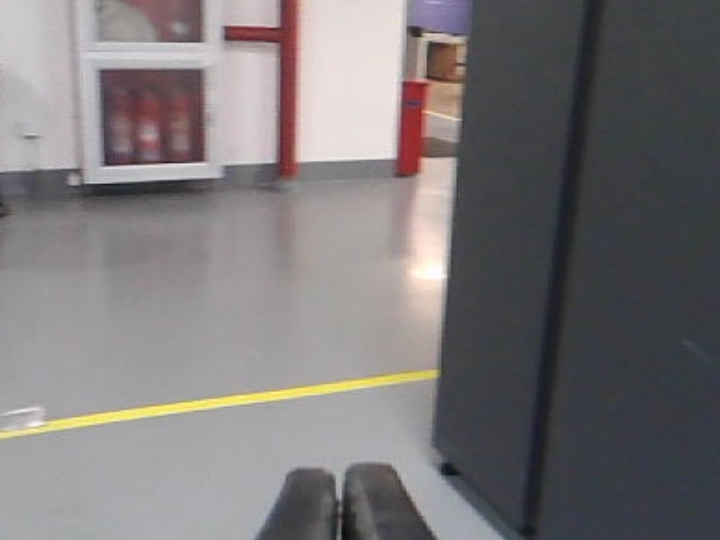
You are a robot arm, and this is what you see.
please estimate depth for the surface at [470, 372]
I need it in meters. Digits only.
1.873

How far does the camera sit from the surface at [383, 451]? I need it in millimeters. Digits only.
2125

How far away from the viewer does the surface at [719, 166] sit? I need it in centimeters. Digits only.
122.6

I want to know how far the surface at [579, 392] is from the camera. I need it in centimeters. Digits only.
153.6

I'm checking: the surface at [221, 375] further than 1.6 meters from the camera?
Yes

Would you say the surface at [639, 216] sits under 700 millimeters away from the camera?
No

